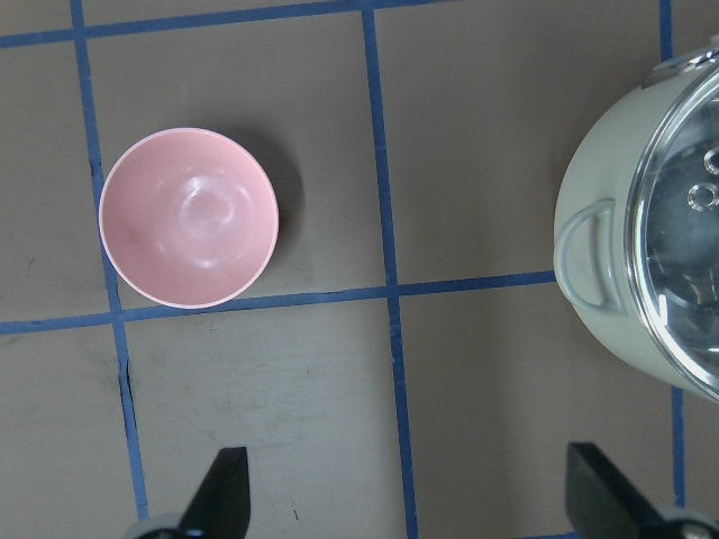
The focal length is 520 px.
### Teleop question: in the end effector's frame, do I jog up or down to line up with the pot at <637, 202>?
It's up.

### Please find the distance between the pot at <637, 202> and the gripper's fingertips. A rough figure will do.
23 centimetres from the fingertips.

